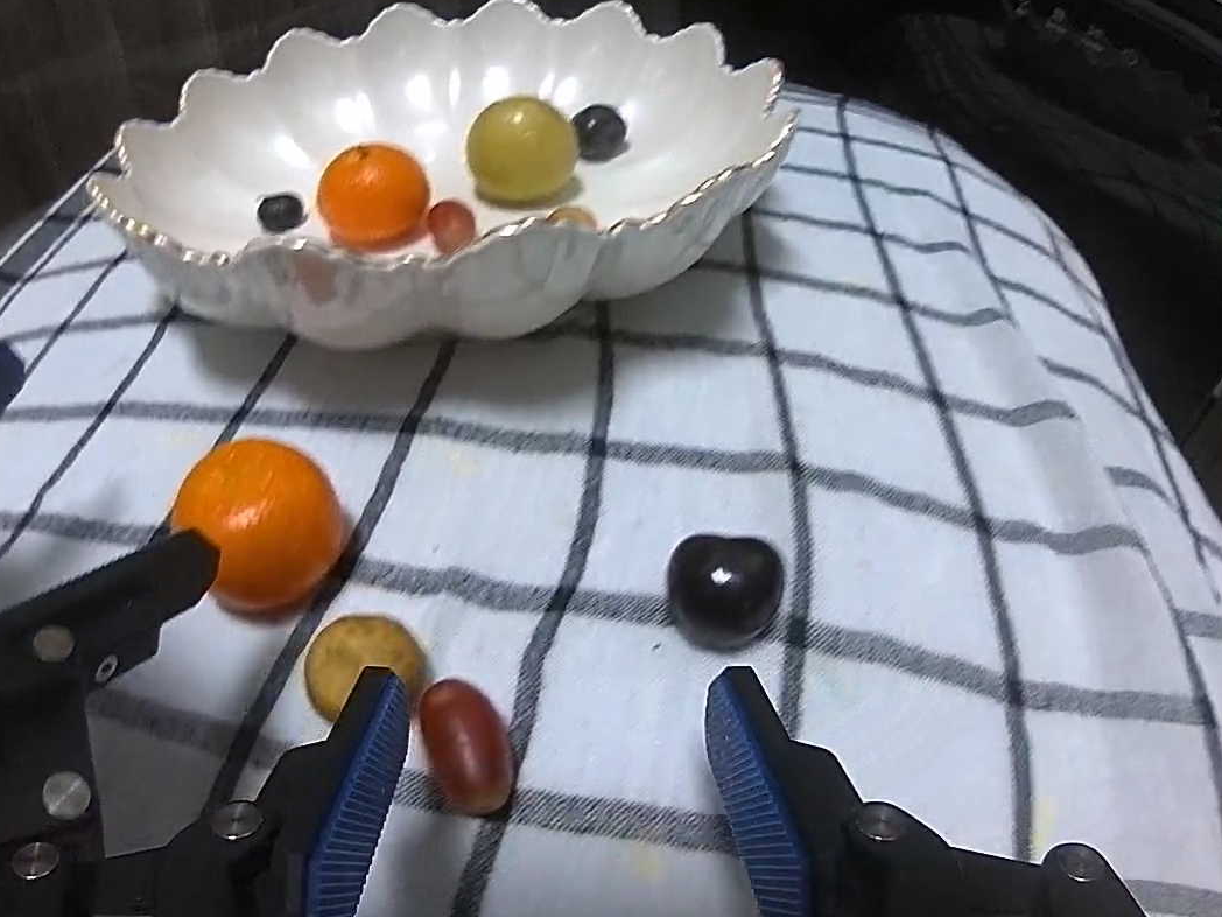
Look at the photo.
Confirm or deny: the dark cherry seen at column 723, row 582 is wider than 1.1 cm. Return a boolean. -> true
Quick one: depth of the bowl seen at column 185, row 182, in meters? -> 0.275 m
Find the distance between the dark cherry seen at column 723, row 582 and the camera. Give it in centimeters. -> 15.8 cm
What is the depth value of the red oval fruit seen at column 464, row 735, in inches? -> 5.5 in
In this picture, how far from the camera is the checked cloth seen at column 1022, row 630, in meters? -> 0.162 m
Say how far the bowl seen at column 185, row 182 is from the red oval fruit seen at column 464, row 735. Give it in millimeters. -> 277 mm
